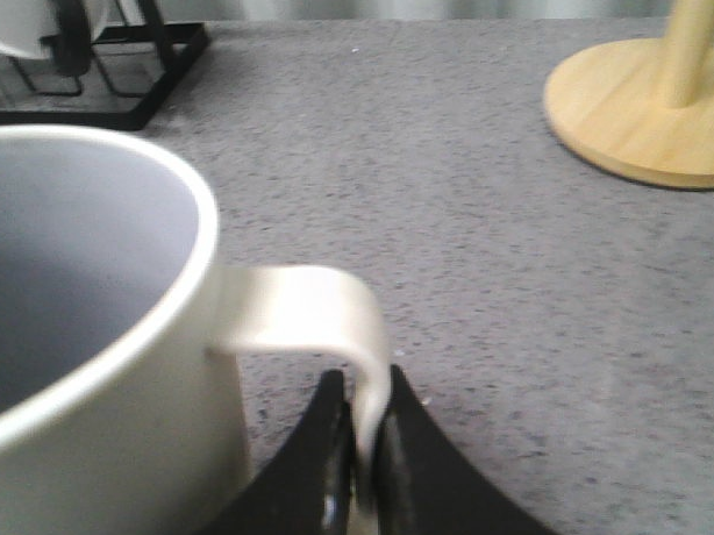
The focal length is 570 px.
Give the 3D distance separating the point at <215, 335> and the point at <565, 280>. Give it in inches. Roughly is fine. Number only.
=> 7
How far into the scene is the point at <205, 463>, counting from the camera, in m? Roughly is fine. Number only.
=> 0.08
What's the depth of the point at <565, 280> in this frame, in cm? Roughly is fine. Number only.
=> 22
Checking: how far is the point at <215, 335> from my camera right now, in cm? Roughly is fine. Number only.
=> 7
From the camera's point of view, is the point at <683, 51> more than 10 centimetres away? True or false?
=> true
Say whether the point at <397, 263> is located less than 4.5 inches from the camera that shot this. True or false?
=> false
